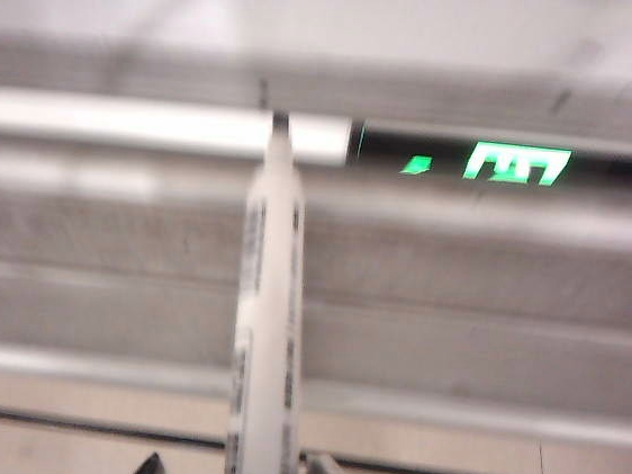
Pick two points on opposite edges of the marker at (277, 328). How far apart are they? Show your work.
Physical size ≈ 1.5 cm
Endpoints: (235, 325), (302, 330)
Apparent size = √((302 - 235)² + (330 - 325)²) = 67 px
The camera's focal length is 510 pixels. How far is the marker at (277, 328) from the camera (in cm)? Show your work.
Distance from the camera = focal length × physical size / apparent size = 510 × 1.5 / 67 = 11.4 cm
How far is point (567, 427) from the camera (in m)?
0.12
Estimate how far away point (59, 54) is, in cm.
12.7
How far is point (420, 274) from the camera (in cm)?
13.9
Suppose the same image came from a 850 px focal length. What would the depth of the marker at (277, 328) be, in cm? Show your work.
Distance from the camera = focal length × physical size / apparent size = 850 × 1.5 / 67 = 19.0 cm
